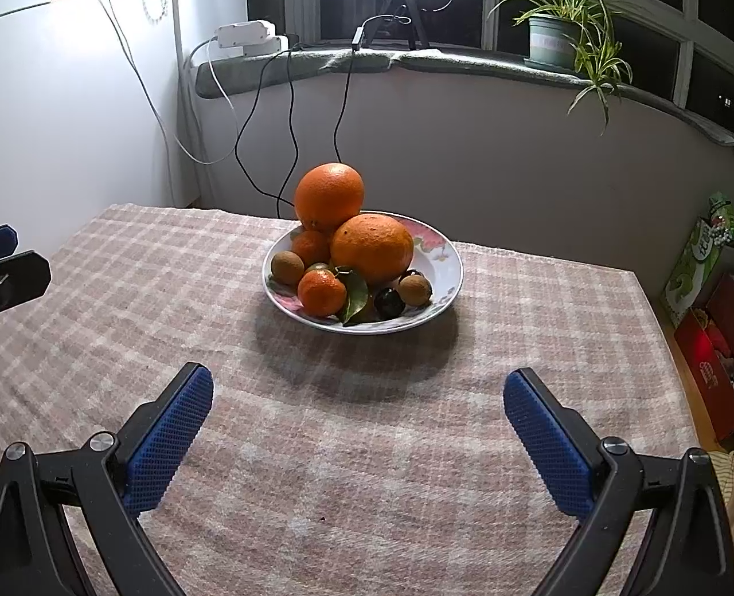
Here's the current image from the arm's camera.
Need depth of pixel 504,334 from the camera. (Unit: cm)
29.1 cm
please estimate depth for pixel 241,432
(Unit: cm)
21.9 cm
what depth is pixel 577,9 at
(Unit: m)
0.380 m
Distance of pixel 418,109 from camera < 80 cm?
yes
